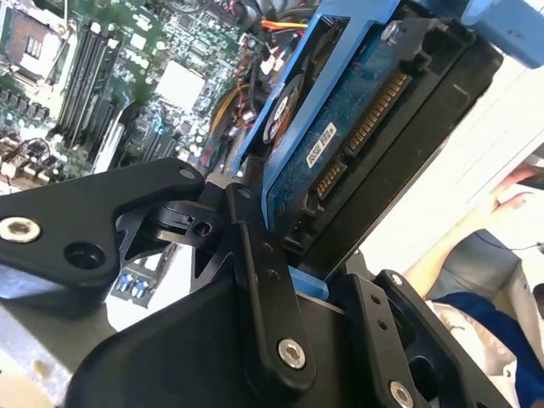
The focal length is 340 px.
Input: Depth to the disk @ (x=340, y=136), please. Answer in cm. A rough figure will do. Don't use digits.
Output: ten centimetres
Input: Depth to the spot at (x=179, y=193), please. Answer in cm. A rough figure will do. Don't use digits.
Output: ten centimetres
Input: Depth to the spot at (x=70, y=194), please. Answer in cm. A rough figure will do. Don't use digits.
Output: eight centimetres
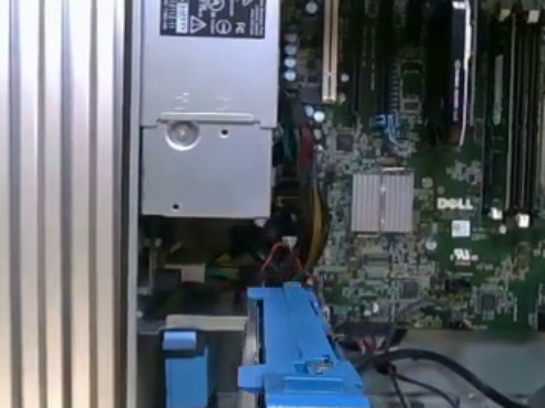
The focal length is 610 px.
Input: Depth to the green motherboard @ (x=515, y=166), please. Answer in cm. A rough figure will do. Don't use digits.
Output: forty-five centimetres
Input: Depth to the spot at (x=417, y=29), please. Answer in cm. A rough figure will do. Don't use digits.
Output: forty-five centimetres
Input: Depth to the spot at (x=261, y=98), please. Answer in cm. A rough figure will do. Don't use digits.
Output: thirty centimetres
